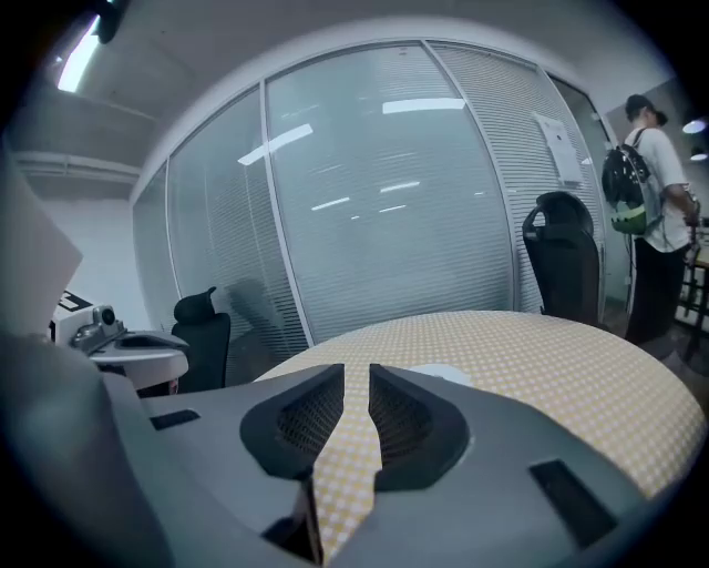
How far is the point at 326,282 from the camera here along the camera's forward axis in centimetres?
77.5

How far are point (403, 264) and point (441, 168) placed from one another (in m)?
0.471

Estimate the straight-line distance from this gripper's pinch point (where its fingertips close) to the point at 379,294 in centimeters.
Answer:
65.1

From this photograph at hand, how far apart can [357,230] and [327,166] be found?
0.334 metres

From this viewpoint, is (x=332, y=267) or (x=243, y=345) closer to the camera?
(x=332, y=267)

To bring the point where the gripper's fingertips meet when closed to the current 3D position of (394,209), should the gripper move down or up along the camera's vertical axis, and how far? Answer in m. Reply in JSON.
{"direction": "up", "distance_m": 0.368}

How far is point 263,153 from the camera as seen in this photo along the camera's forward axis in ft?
2.292

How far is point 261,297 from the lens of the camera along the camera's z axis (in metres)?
0.853

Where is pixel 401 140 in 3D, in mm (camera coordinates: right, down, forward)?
(206, -642, 607)

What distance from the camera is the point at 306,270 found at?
77.8 centimetres

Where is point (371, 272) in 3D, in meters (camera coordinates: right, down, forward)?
(0.070, -0.047, 0.735)

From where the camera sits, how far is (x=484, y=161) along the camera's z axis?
565 mm

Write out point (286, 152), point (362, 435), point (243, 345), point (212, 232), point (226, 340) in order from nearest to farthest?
point (362, 435) < point (226, 340) < point (286, 152) < point (212, 232) < point (243, 345)

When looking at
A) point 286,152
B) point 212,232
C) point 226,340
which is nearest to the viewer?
point 226,340

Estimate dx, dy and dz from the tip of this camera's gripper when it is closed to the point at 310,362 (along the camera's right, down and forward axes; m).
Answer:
(-0.131, 0.190, 0.370)

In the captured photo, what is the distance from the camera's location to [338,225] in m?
0.720

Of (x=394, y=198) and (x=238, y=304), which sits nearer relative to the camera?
(x=394, y=198)

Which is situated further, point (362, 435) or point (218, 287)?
point (218, 287)

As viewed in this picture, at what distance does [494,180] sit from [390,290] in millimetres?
728

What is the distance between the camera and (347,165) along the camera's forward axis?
0.663 m

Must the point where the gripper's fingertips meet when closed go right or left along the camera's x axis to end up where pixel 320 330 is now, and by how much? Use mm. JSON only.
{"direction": "left", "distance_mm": 171}

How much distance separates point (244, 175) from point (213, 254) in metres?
0.514

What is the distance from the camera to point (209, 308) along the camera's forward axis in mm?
653

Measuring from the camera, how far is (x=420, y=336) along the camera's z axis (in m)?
0.478

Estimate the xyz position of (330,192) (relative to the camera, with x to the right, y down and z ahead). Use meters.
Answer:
(-0.113, -0.407, 0.696)

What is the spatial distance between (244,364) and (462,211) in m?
1.562

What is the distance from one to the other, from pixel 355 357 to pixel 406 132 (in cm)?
93.9
